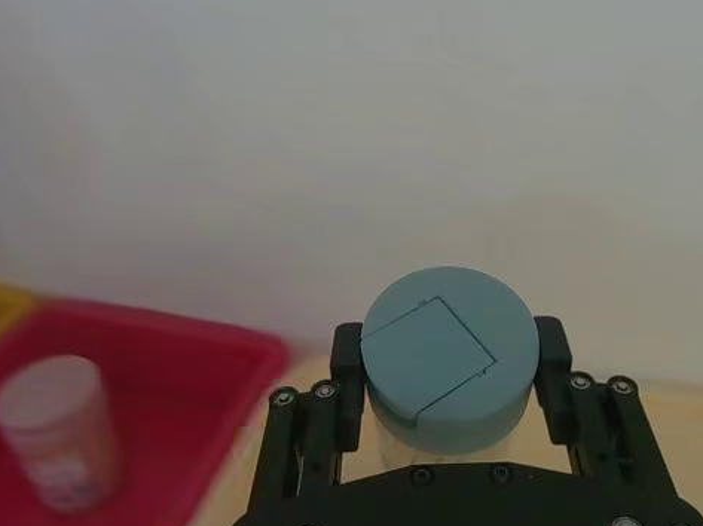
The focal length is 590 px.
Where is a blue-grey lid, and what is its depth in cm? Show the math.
Location: (448, 355)
Edges: (449, 266), (449, 452)
Span in the image = 452 - 266 = 186 px
Physical span ≈ 5.1 cm
Depth = focal length · physical span / span in the image = 590 · 5.1 / 186 = 16.2 cm
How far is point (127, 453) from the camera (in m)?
0.362
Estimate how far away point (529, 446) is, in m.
0.333
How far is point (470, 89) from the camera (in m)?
0.275
